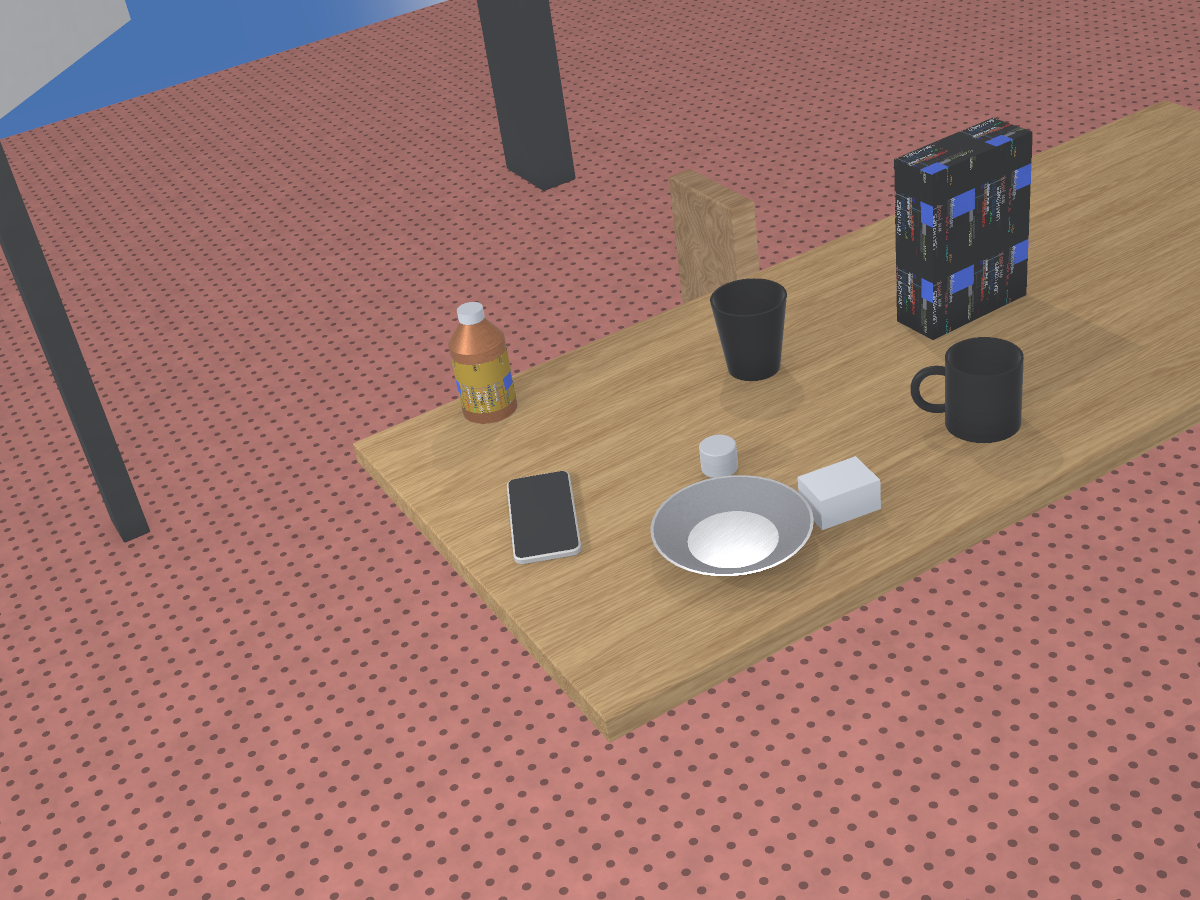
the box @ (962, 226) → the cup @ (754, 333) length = 0.3 meters
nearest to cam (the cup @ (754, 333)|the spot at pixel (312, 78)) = The cup @ (754, 333)
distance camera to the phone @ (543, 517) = 1.6 meters
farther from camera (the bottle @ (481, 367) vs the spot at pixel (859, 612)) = The spot at pixel (859, 612)
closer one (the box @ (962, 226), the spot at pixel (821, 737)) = The box @ (962, 226)
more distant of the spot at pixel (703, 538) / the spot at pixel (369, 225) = The spot at pixel (369, 225)
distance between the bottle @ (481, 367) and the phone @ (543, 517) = 0.2 meters
